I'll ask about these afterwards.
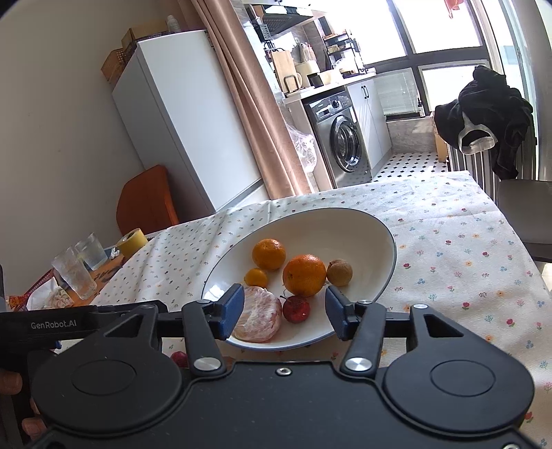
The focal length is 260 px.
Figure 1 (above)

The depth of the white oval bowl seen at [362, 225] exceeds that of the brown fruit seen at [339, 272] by 0.041 meters.
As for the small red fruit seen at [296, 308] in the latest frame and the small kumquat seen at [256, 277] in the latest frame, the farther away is the small kumquat.
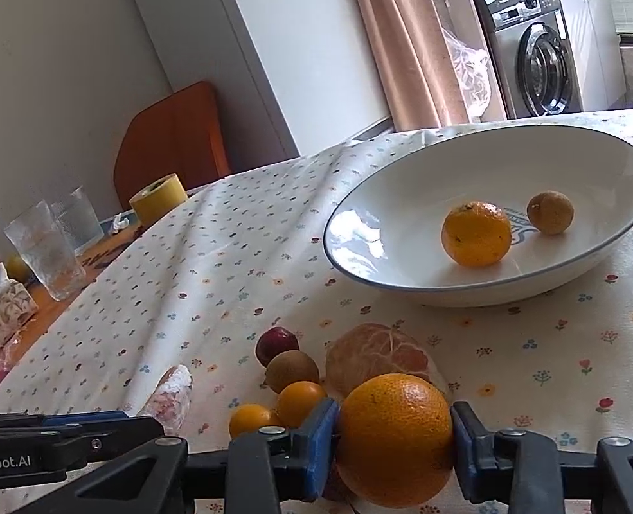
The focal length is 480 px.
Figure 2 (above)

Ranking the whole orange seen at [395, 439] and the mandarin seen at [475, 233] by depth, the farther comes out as the mandarin.
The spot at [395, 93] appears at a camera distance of 1.260 meters.
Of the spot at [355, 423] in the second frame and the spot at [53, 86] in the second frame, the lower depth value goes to the spot at [355, 423] in the second frame.
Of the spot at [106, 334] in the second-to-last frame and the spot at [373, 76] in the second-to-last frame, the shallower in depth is the spot at [106, 334] in the second-to-last frame.
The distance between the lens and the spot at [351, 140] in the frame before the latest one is 1.872 meters.
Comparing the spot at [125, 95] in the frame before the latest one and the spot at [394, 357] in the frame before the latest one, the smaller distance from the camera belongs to the spot at [394, 357] in the frame before the latest one.
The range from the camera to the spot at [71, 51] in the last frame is 1.247 meters.
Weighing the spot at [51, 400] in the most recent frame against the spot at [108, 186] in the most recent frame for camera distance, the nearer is the spot at [51, 400] in the most recent frame.
